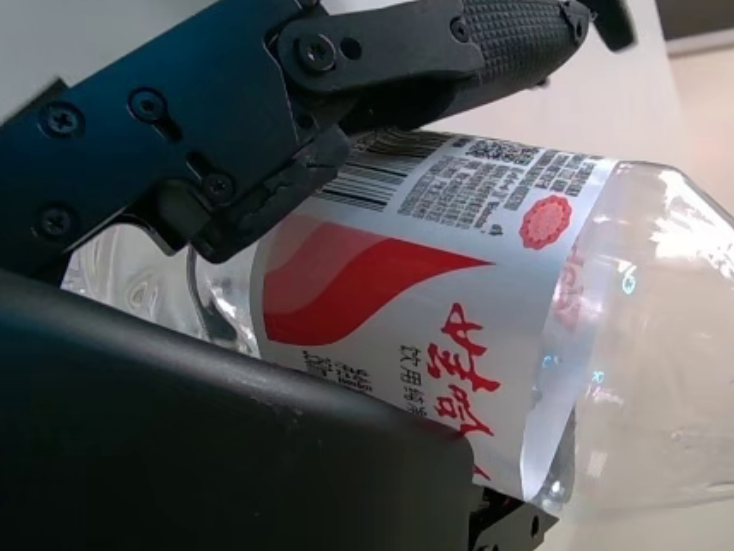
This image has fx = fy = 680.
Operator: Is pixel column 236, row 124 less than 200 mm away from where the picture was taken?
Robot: yes
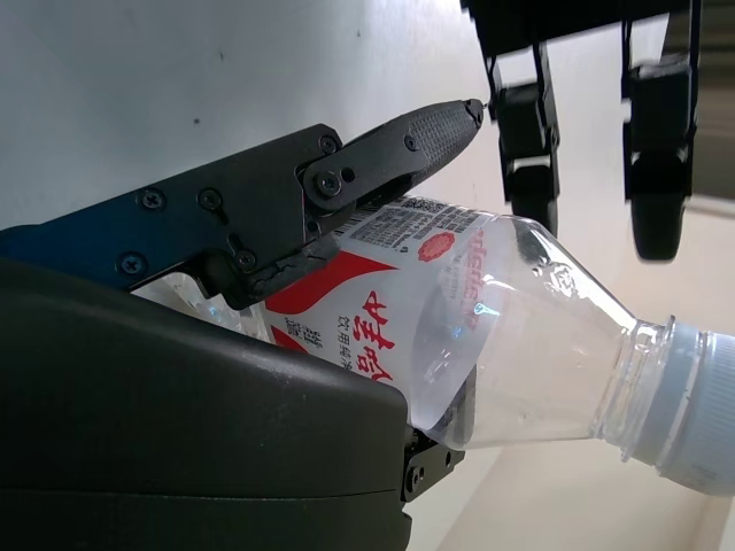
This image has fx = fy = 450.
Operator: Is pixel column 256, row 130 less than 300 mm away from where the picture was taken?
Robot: yes
